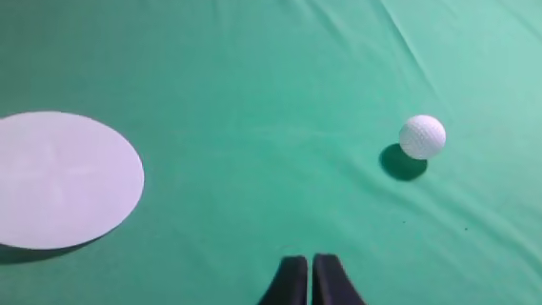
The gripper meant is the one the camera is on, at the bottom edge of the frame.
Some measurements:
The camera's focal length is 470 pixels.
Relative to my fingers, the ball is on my right.
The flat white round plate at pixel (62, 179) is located 26 cm from the end effector's fingertips.
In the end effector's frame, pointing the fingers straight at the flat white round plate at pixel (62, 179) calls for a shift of 17 cm to the left and 5 cm down.
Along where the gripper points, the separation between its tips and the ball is 28 cm.
